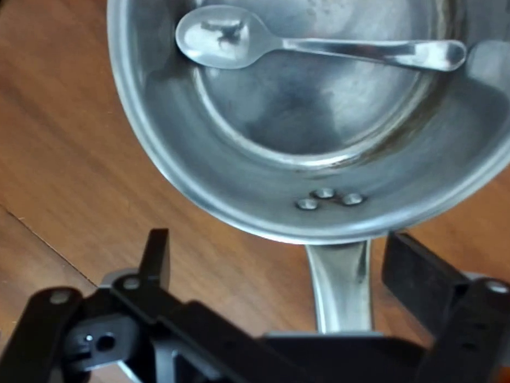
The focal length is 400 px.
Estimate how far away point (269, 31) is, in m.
0.207
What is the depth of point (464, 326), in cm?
9.0
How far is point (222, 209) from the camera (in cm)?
16.6
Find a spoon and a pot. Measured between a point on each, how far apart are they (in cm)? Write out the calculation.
Spoon: at (225, 38), depth ≈ 20.1 cm
Pot: at (323, 148), depth ≈ 22.4 cm
Difference in the image plane ≈ 7.6 cm
Depth difference = 22.4 - 20.1 = 2.3 cm
Total distance = √(difference in the image plane² + depth difference²) = √(7.6² + 2.3²) = 7.9 cm
